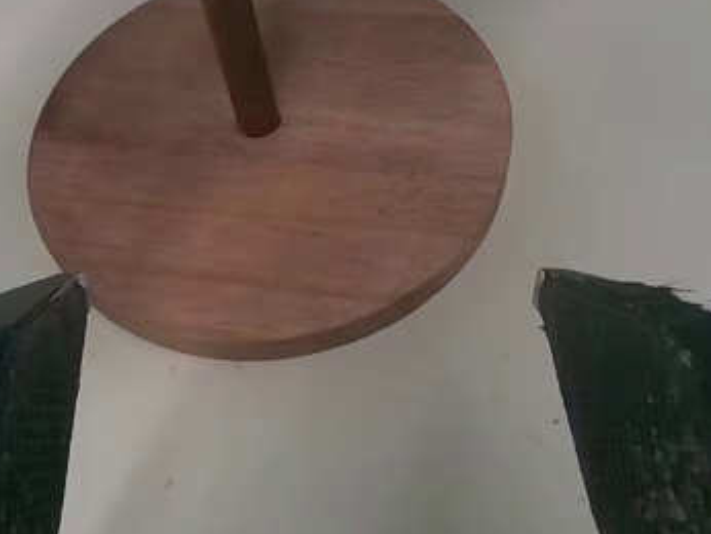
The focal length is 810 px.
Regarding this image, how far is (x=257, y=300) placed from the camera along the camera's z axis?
204 millimetres

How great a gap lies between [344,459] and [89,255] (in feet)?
0.287

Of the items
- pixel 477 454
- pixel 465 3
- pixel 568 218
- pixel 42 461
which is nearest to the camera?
pixel 42 461

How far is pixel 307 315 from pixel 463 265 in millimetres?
44

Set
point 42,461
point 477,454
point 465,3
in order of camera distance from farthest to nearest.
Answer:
point 465,3
point 477,454
point 42,461

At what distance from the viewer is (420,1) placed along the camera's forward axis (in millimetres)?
251

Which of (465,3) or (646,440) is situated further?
(465,3)

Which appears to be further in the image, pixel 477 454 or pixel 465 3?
pixel 465 3

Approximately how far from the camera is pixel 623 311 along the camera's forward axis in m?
0.086

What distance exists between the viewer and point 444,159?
0.723 ft

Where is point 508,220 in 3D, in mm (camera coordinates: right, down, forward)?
(40, -12, 221)

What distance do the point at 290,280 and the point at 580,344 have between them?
118 mm

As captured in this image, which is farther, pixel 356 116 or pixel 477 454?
pixel 356 116

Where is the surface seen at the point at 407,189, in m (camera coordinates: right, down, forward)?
(0.013, -0.020, 0.217)

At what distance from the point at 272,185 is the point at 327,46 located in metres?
0.053

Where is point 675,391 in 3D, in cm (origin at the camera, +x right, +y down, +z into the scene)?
(2.8, 1.1, 7.7)

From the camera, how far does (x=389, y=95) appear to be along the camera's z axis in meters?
0.233

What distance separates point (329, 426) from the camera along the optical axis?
0.643 feet

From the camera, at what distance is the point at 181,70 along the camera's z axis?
24.5cm

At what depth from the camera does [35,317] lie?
0.265 feet

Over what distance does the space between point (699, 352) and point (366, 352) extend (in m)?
0.132

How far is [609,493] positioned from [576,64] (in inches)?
7.09

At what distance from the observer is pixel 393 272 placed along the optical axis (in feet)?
0.673
